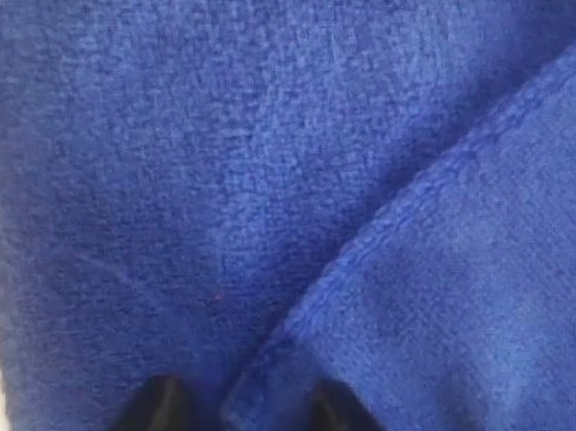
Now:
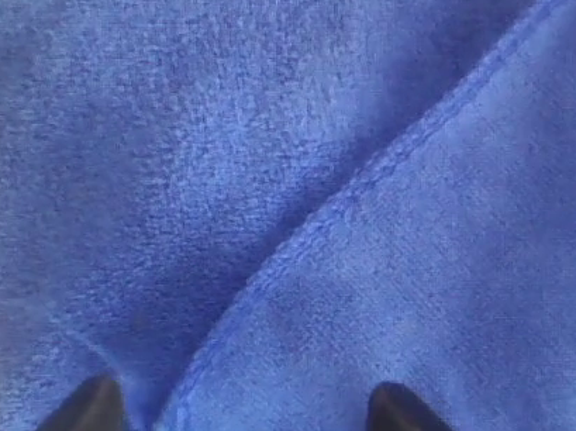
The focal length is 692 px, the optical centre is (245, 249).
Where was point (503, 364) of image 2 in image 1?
out of view
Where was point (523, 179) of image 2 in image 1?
out of view
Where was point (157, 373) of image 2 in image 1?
[233, 355]
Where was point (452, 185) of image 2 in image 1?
out of view
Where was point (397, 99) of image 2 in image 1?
[528, 34]
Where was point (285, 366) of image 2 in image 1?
[382, 351]
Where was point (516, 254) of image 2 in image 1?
out of view
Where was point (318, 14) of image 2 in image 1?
out of view
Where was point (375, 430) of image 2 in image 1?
on the gripper
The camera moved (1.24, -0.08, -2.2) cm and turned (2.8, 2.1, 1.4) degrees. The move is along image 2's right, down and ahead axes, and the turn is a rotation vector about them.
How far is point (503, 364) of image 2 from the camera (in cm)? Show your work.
Same point in image 1: out of view, so can't triangulate
Depth by eye ≈ 14.7 cm
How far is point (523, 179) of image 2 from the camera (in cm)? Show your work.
Same point in image 1: out of view, so can't triangulate
Depth by eye ≈ 15.0 cm
